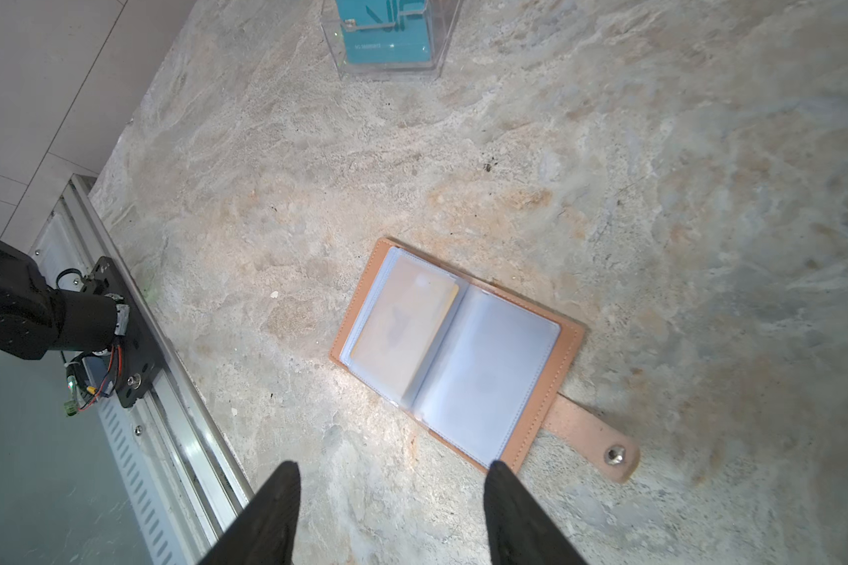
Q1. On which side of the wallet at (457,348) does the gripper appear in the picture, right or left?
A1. left

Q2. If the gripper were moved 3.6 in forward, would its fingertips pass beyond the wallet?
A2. no

